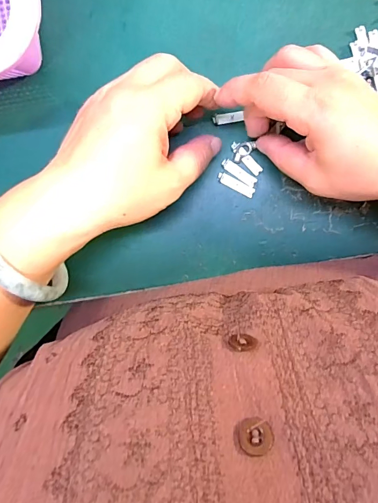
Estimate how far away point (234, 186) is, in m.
0.26
